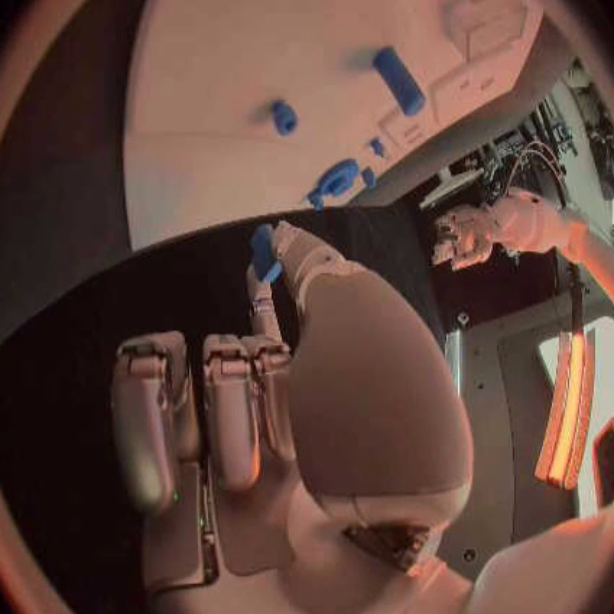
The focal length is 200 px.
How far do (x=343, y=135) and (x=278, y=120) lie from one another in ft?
0.354

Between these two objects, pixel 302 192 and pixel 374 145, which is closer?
pixel 374 145

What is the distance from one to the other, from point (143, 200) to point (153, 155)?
0.116ft

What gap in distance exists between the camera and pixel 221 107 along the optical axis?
0.235 feet

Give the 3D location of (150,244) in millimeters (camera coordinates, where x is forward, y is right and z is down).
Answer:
(143, -144, -48)

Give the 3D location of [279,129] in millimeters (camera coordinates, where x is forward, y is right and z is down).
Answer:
(91, -15, -79)

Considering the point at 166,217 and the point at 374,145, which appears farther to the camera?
the point at 374,145

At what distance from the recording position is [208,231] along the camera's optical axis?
0.653ft

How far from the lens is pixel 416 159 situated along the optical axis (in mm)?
338

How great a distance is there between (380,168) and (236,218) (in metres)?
0.264

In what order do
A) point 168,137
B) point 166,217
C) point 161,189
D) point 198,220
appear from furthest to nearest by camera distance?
point 198,220, point 166,217, point 161,189, point 168,137

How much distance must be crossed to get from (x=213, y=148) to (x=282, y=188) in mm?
119

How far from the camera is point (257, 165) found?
0.149 metres

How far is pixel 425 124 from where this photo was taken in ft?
0.634

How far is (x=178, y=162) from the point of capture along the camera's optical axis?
94 millimetres

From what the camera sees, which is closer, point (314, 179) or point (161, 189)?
point (161, 189)

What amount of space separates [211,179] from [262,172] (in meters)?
0.050

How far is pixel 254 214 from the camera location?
234mm

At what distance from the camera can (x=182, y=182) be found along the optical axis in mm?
112

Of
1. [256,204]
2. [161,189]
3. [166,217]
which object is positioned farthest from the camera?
[256,204]

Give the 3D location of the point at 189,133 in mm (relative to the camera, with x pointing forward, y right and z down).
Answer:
(81, -65, -78)

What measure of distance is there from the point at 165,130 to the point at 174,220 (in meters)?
0.088

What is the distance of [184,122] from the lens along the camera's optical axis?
0.218 feet
